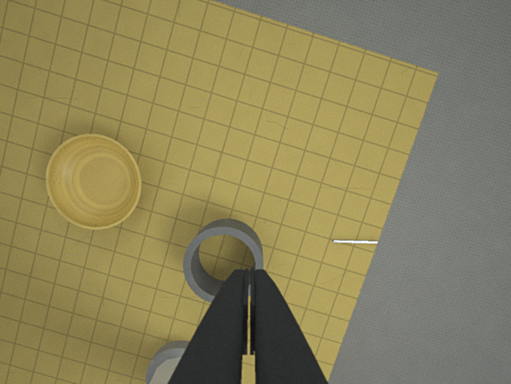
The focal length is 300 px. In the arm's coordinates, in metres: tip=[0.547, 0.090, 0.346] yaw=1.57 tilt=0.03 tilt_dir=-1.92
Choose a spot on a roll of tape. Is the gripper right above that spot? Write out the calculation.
Roll of tape: at (195, 266)
Spot straight below the gripper: (255, 201)
Error right in the picture ≈ -0.073 m
Error up in the picture ≈ -0.079 m
Picture right, in the arm's axes = (cos(yaw), sin(yaw)) = (cos(1.57), sin(1.57)) = (0.001, 1.000)
Picture up, in the arm's axes = (-sin(yaw), cos(yaw)) = (-1.000, 0.001)
Move = error right · picture right + error up · picture up = -0.073 · (0.001, 1.000) + (-0.079) · (-1.000, 0.001) = (0.079, -0.073) m
New position = tip + move = (0.547, 0.090) + (0.079, -0.073) = (0.626, 0.017) m
Distance to move = √(0.079² + (-0.073)²) = 0.108 m
Lined up (within 0.02 m)? 0.108 ≥ 0.02, so no
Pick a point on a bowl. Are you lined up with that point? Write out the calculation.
Bowl: at (93, 182)
Spot straight below the gripper: (255, 201)
Error right in the picture ≈ -0.208 m
Error up in the picture ≈ 0.022 m
Picture right, in the arm's axes = (cos(yaw), sin(yaw)) = (cos(1.57), sin(1.57)) = (0.001, 1.000)
Picture up, in the arm's axes = (-sin(yaw), cos(yaw)) = (-1.000, 0.001)
Move = error right · picture right + error up · picture up = -0.208 · (0.001, 1.000) + 0.022 · (-1.000, 0.001) = (-0.022, -0.208) m
New position = tip + move = (0.547, 0.090) + (-0.022, -0.208) = (0.525, -0.118) m
Distance to move = √((-0.022)² + (-0.208)²) = 0.209 m
Lined up (within 0.02 m)? 0.209 ≥ 0.02, so no
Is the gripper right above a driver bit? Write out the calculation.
Driver bit: at (354, 241)
Spot straight below the gripper: (255, 201)
Error right in the picture ≈ 0.131 m
Error up in the picture ≈ -0.050 m
Picture right, in the arm's axes = (cos(yaw), sin(yaw)) = (cos(1.57), sin(1.57)) = (0.001, 1.000)
Picture up, in the arm's axes = (-sin(yaw), cos(yaw)) = (-1.000, 0.001)
Move = error right · picture right + error up · picture up = 0.131 · (0.001, 1.000) + (-0.050) · (-1.000, 0.001) = (0.050, 0.131) m
New position = tip + move = (0.547, 0.090) + (0.050, 0.131) = (0.597, 0.221) m
Distance to move = √(0.050² + 0.131²) = 0.140 m
Lined up (within 0.02 m)? 0.140 ≥ 0.02, so no
